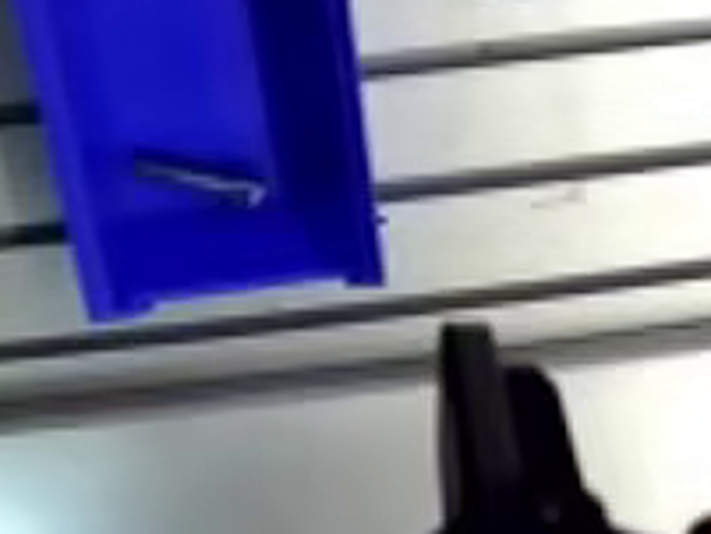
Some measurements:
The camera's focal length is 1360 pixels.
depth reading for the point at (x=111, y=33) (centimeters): 48.2
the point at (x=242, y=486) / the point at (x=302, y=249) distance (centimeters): 12.3
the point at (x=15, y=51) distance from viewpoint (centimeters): 48.7
